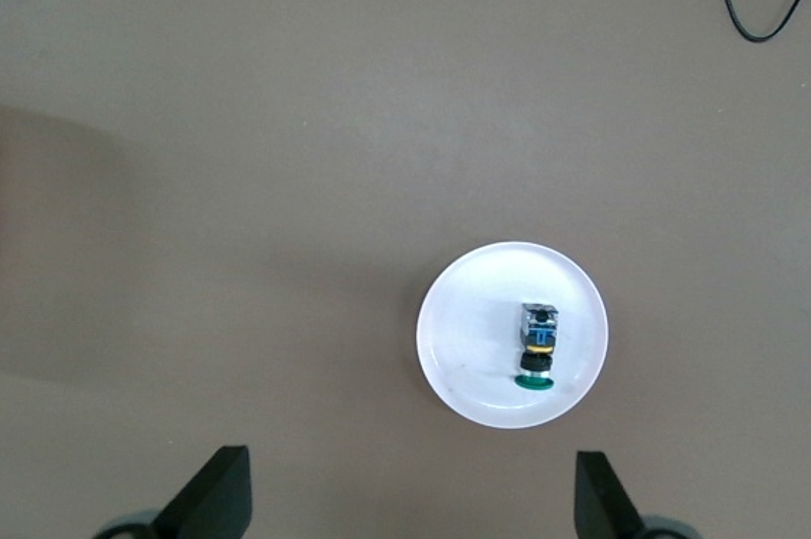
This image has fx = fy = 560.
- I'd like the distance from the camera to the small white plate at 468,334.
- About 55.0 centimetres.
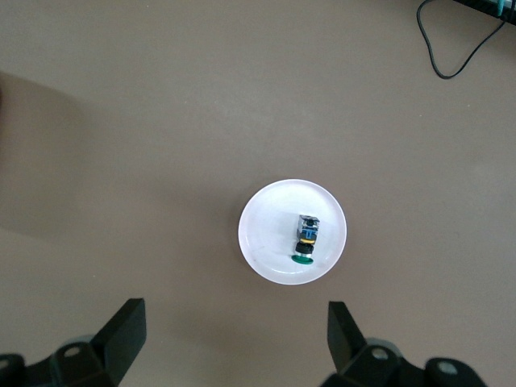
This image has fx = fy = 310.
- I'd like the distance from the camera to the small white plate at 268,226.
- About 54.6 centimetres.
